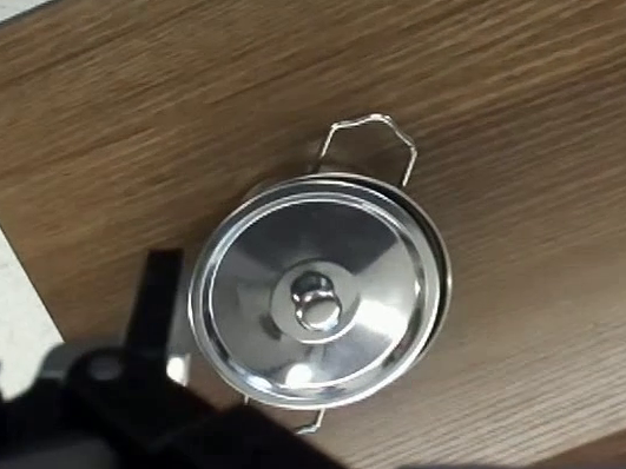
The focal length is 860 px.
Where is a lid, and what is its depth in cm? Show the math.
Location: (318, 283)
Edges: (220, 374), (417, 210)
Span in the image = √((417 − 220)² + (374 − 210)²) = 256 px
Actual span ≈ 10.4 cm
Depth = focal length × actual span / span in the image = 860 × 10.4 / 256 = 34.9 cm
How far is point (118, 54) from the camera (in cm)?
34.1
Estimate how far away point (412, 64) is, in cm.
35.0
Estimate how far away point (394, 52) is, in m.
0.348
